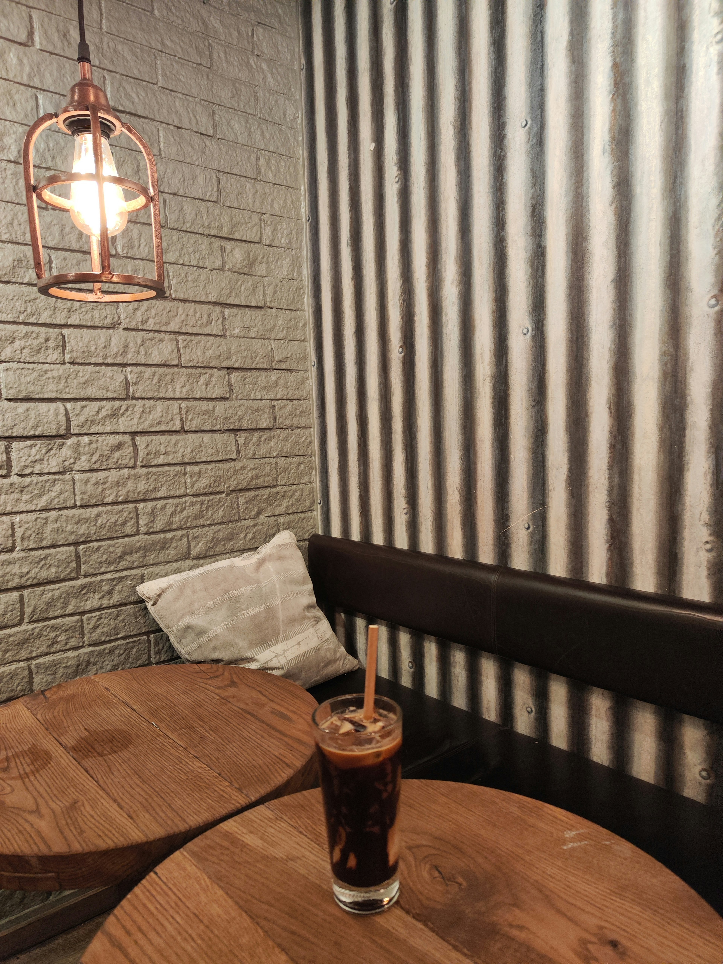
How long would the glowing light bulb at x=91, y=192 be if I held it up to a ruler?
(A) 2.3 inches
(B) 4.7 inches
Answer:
B
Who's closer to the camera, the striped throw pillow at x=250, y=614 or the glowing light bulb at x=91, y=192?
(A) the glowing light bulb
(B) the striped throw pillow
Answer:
A
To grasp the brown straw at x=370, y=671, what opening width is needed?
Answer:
0.3 inches
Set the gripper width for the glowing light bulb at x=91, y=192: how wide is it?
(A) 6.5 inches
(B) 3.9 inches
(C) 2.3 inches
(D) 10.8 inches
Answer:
C
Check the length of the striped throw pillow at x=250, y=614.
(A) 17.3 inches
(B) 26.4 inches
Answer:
A
